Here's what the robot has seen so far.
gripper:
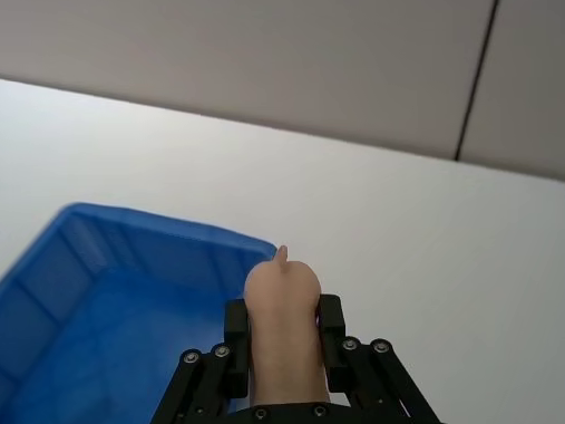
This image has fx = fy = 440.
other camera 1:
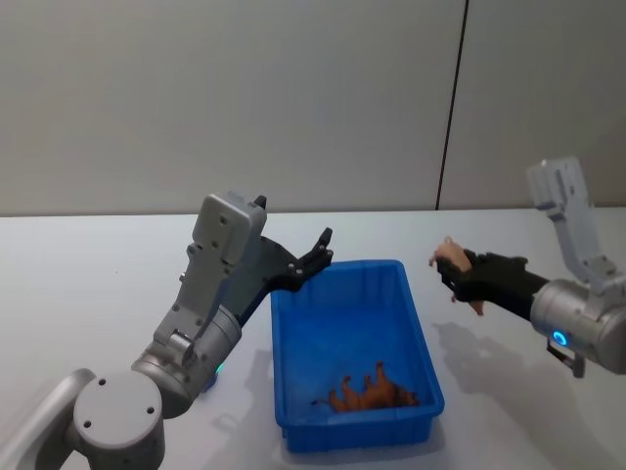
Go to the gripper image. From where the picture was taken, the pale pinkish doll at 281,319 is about 163mm away.
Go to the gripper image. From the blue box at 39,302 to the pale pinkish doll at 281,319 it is 234mm.
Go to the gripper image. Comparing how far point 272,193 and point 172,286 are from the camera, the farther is point 272,193.
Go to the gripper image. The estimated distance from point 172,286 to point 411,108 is 273mm.
